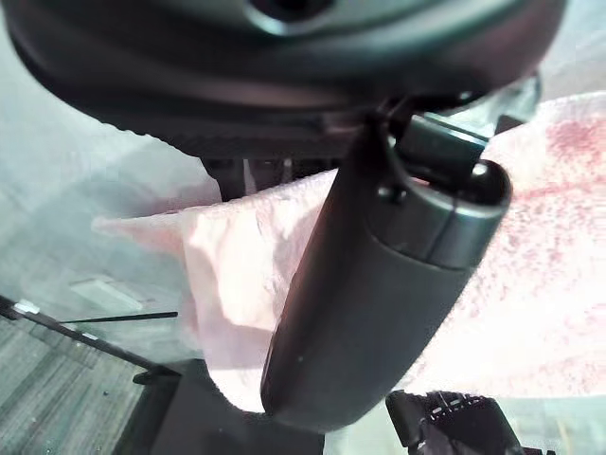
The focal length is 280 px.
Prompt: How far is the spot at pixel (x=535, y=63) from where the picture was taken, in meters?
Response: The depth is 0.046 meters.

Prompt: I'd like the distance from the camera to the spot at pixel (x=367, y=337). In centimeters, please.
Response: Depth: 6.1 centimeters.

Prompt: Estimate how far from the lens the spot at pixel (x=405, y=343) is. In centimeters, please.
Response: Roughly 6.1 centimeters from the viewpoint.

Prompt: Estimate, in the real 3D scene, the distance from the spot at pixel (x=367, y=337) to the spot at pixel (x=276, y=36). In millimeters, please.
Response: About 57 millimeters, straight-line.

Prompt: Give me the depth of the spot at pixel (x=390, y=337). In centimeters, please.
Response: Its depth is about 6.0 centimeters.

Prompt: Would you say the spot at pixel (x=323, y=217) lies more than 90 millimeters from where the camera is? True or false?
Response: false

